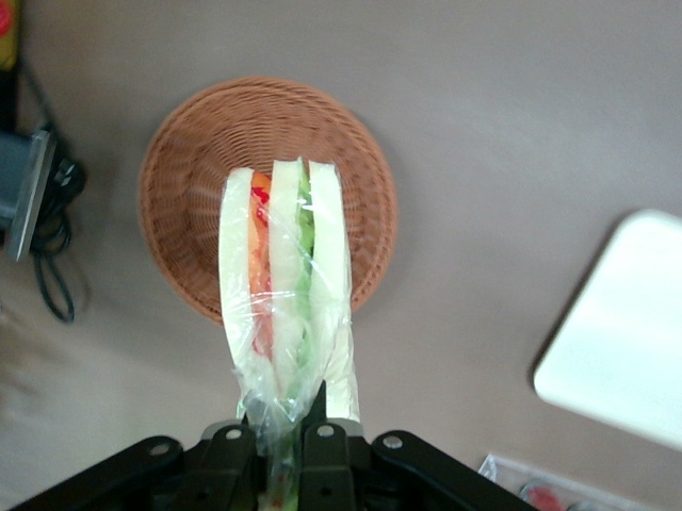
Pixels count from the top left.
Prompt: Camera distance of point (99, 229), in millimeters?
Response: approximately 546mm

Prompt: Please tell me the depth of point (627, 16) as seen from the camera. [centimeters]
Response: approximately 42.0cm

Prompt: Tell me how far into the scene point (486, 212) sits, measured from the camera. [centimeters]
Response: approximately 49.2cm

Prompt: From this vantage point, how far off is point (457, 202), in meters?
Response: approximately 0.492m

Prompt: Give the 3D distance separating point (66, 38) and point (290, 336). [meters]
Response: approximately 0.537m

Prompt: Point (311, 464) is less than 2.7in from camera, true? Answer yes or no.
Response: no

